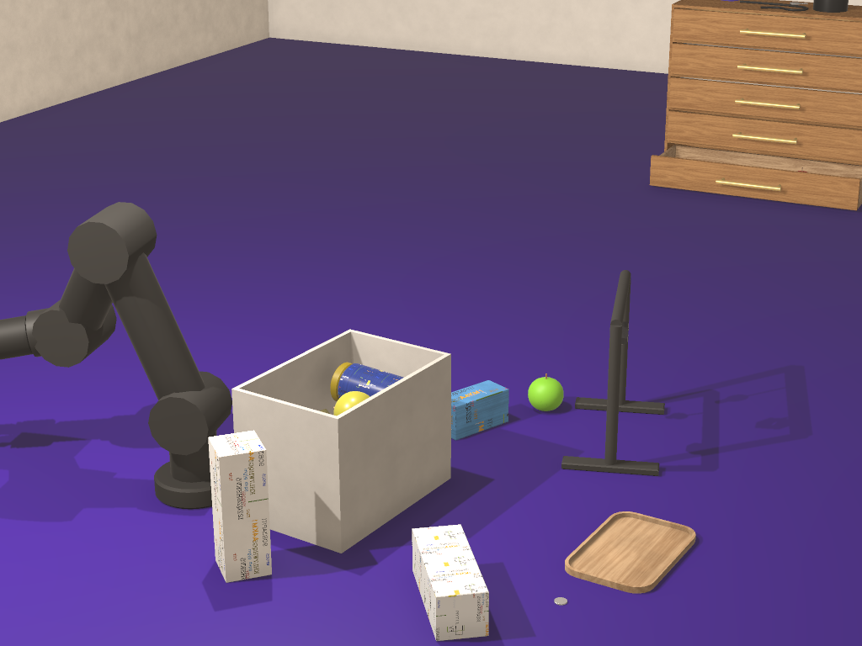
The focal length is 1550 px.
Prompt: The length of the box at (240,505) is what?
A: 0.31 meters B: 0.21 meters C: 0.15 meters D: 0.44 meters
Response: B

Prompt: Width across the box at (240,505), please.
A: 0.08 meters B: 0.06 meters
Response: A

Prompt: how far apart the box at (240,505) and the tray at (630,552)
A: 0.58 meters B: 0.29 meters
Response: A

